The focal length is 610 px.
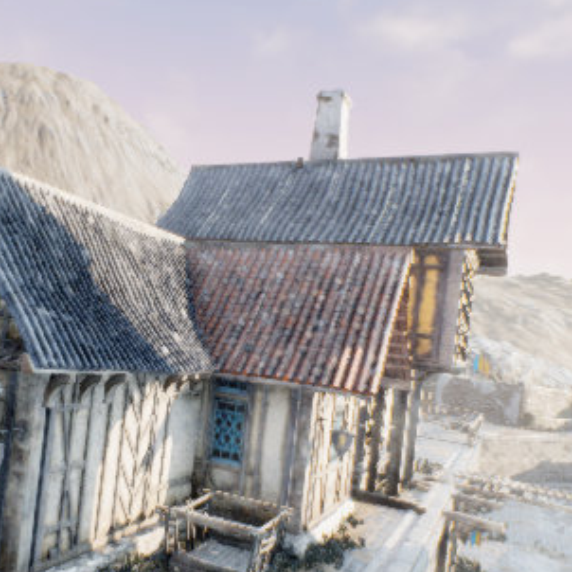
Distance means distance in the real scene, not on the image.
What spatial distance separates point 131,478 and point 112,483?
0.58 metres

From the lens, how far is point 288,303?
13230 millimetres

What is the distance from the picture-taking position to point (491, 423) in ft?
154

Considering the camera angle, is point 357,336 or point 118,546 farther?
point 357,336

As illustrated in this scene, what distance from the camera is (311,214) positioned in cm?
1870

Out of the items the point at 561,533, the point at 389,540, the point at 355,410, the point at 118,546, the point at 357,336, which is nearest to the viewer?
the point at 118,546

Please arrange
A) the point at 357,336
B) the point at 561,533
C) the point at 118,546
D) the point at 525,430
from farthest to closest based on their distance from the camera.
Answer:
the point at 525,430 → the point at 561,533 → the point at 357,336 → the point at 118,546

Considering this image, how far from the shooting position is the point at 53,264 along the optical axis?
368 inches

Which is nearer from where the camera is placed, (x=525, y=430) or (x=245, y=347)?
(x=245, y=347)

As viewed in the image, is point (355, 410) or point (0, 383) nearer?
point (0, 383)

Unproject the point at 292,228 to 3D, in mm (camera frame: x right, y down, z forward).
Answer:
(75, -1656, 18247)

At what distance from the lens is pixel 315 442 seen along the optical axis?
12164 millimetres

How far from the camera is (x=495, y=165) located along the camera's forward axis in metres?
18.4

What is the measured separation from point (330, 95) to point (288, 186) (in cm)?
337

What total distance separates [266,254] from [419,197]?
5.68 metres

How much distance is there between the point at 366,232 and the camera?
1749cm

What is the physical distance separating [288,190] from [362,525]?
10.2m

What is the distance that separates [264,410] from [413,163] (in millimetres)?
10325

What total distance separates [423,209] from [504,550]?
1613cm

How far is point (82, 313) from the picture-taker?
905 cm

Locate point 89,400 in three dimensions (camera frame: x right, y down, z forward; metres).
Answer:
(-3.05, 1.79, 8.96)

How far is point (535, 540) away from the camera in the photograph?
93.4ft

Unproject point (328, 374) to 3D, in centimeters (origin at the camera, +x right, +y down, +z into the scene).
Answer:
(72, 167, 1160)
